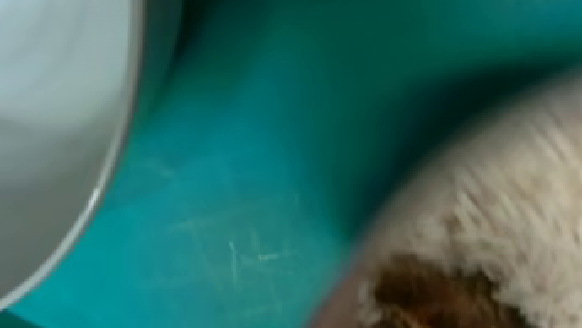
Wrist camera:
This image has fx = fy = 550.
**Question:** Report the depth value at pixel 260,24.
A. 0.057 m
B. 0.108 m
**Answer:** B

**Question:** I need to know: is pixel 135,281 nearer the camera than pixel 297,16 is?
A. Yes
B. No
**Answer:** B

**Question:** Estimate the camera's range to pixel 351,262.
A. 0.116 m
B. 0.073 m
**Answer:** A

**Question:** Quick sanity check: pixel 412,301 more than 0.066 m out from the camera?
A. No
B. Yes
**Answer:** B

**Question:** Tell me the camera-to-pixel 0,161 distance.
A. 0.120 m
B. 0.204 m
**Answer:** A

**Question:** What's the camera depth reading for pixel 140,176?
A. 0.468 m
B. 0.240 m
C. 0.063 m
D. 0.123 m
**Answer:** D

